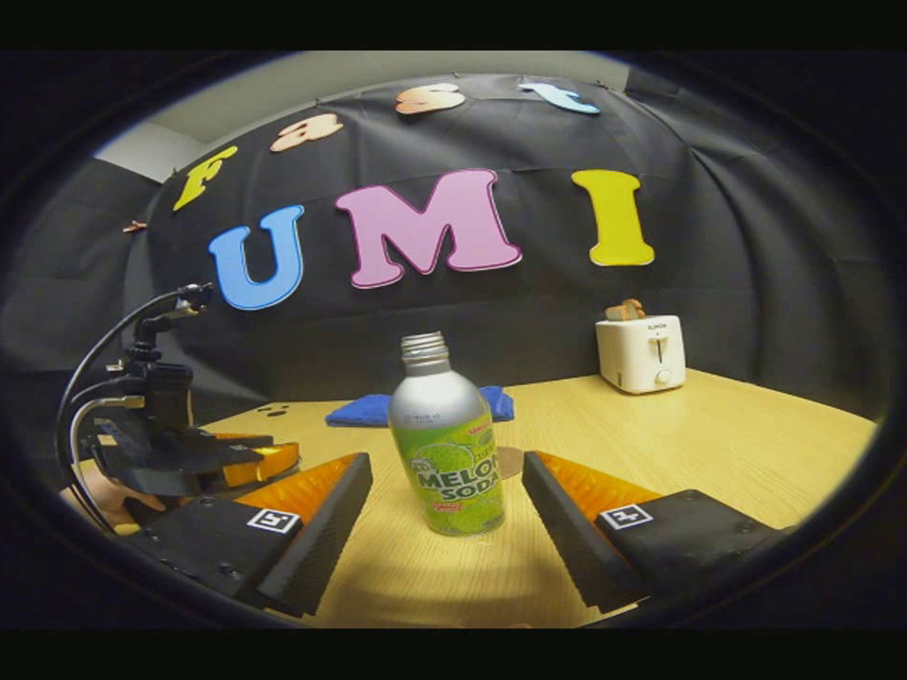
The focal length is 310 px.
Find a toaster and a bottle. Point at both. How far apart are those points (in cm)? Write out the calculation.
Toaster: pixel (641, 354), depth: about 44.6 cm
Bottle: pixel (447, 445), depth: about 17.3 cm
Offset in the image plane: about 35.5 cm
Depth offset = 44.6 - 17.3 = 27.3 cm
Distance = sqrt(offset in the image plane^2 + depth offset^2) = sqrt(35.5^2 + 27.3^2) = 44.8 cm
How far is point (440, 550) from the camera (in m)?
0.194
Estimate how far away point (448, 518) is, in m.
0.197
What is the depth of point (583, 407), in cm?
46.8
